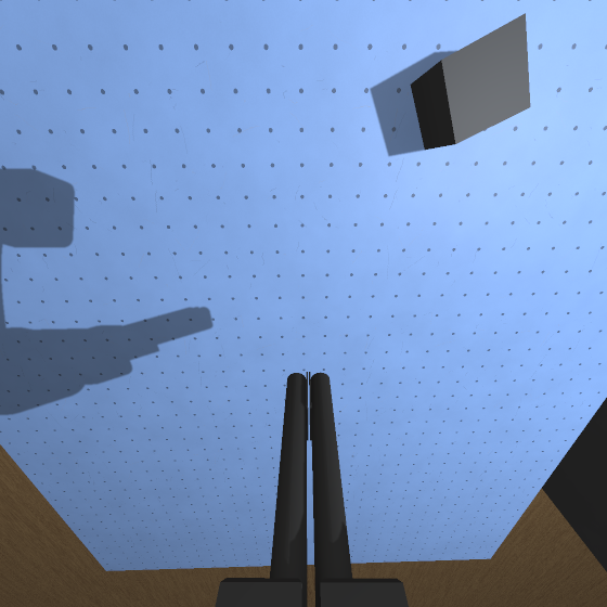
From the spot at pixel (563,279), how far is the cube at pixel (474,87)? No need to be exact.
I'd say 21 cm.

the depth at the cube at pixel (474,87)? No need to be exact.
Maybe 15 cm.

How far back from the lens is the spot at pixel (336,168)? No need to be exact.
21 cm.

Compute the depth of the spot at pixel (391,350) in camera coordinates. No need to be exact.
The camera is 29 cm from the spot at pixel (391,350).

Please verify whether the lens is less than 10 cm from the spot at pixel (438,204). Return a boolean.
False

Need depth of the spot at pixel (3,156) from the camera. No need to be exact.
It's 20 cm away.

